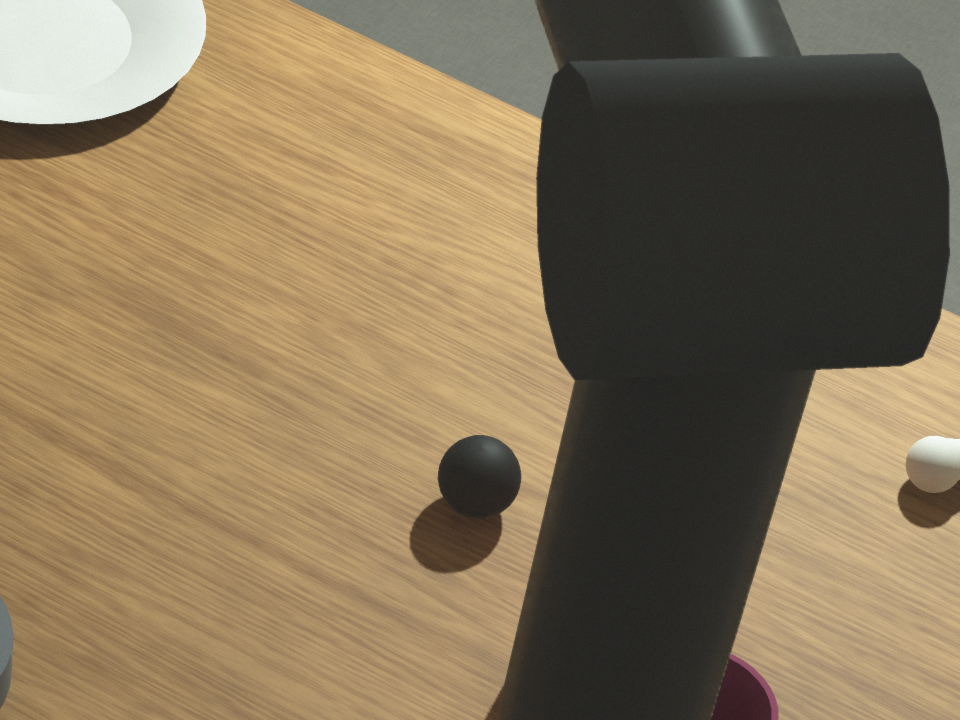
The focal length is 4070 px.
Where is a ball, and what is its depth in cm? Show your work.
Location: (479, 476)
Opposite edges: (479, 435), (479, 518)
Size in pixels = 518 - 435 = 83 px
Real size ≈ 3.9 cm
Depth = focal length · real size / size in pixels = 4070 · 3.9 / 83 = 191.2 cm
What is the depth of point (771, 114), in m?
1.034
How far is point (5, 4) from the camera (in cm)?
217.9
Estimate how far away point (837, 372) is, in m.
2.047
